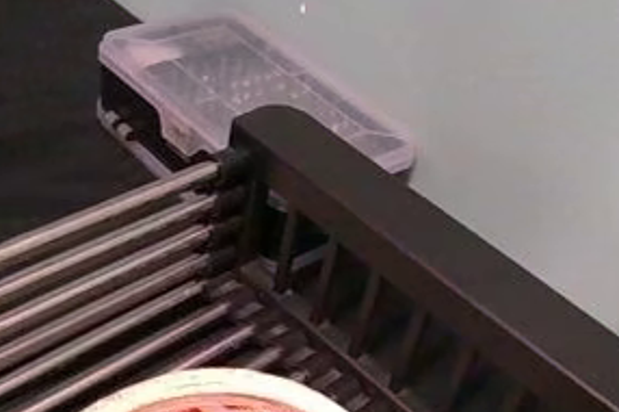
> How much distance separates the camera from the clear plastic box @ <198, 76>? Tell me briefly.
Around 43.2 cm.
